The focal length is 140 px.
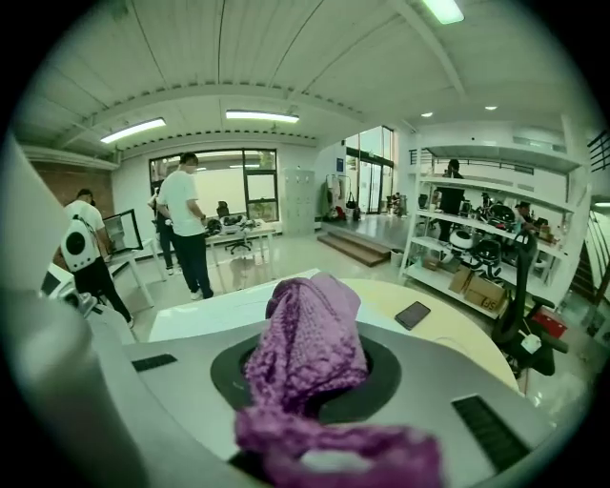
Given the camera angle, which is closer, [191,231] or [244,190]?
[191,231]

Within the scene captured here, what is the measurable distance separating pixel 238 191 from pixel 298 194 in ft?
5.585

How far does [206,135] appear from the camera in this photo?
8.307 ft

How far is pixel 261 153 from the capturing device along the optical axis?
3586 mm

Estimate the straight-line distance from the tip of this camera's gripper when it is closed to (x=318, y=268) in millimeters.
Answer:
2372

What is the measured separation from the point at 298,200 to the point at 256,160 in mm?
1697

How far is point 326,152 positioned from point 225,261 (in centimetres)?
426.3

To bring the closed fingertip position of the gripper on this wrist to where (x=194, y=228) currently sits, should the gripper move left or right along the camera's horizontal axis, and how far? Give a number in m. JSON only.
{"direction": "left", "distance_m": 1.177}

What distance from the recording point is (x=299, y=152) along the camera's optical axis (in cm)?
382.2

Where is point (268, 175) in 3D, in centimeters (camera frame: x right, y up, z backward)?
(-118.1, 205.6, -389.0)

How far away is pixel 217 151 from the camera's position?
299.0cm

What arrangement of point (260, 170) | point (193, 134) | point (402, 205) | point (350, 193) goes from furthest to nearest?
point (402, 205) > point (350, 193) > point (260, 170) > point (193, 134)

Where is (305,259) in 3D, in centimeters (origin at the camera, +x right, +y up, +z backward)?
(-5.9, -27.1, -276.1)

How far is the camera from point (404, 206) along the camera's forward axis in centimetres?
608.8

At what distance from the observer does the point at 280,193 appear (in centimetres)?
393.9

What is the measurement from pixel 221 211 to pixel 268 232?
177.5cm

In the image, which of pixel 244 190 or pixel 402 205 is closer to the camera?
pixel 244 190

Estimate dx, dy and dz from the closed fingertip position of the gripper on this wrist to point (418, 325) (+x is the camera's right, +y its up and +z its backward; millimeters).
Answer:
(400, -231, -292)

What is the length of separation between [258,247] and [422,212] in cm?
326.3

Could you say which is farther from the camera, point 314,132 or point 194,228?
point 314,132

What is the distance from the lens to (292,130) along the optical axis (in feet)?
10.206

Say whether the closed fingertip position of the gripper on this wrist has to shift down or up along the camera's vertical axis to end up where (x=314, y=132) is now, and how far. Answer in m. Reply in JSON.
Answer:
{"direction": "up", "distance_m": 3.060}

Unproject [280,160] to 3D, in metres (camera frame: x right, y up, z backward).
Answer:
(-0.792, 2.427, -3.700)

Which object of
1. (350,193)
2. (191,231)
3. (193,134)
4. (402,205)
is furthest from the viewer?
(402,205)

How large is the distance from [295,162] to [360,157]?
106.63 inches

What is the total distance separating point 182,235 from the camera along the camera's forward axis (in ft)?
4.002

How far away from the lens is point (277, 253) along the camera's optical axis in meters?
3.073
